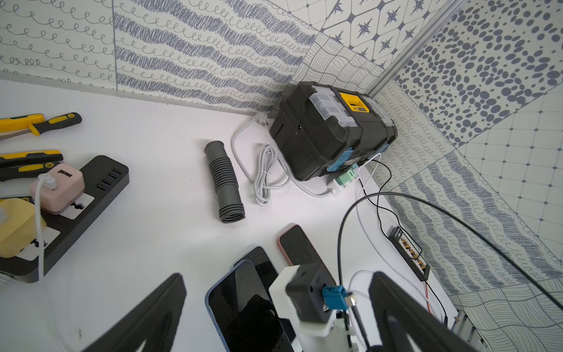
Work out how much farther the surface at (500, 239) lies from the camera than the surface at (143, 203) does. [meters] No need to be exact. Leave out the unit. 0.22
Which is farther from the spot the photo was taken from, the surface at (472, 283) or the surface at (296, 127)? surface at (472, 283)
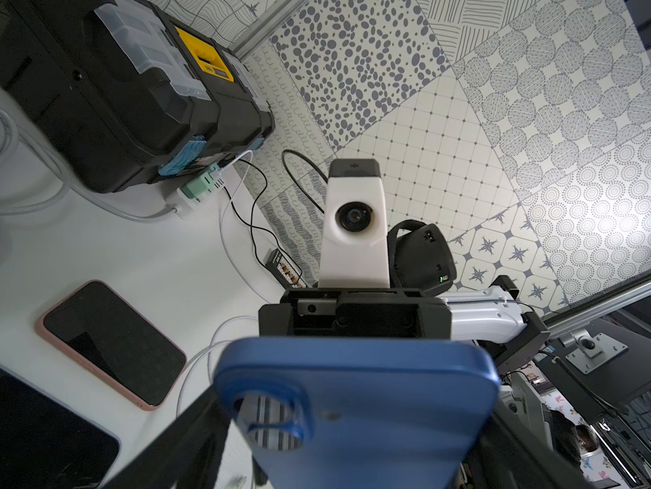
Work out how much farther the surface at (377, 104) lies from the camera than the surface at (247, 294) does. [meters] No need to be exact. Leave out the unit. 0.13
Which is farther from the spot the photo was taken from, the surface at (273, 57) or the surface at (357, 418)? surface at (273, 57)
